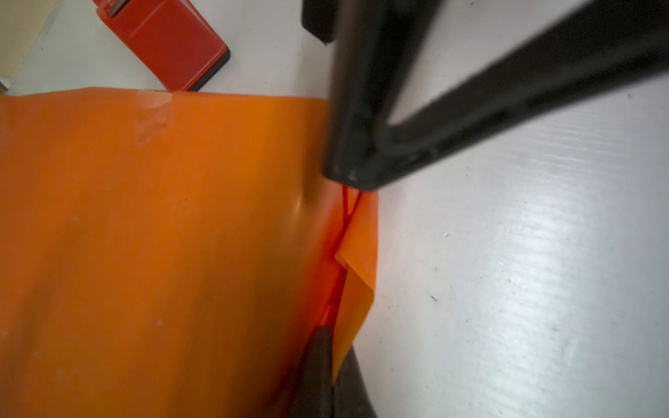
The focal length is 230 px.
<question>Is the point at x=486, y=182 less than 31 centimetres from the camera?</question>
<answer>Yes.</answer>
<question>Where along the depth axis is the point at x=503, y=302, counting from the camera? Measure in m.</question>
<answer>0.117 metres.</answer>
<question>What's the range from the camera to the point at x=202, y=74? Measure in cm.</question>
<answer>19.7 centimetres.</answer>
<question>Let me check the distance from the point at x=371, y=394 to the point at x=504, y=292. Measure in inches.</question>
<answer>3.3 inches.</answer>
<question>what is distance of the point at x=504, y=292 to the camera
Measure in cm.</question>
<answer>11.8 centimetres.</answer>
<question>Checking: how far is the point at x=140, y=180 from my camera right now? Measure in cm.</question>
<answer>10.0 centimetres.</answer>
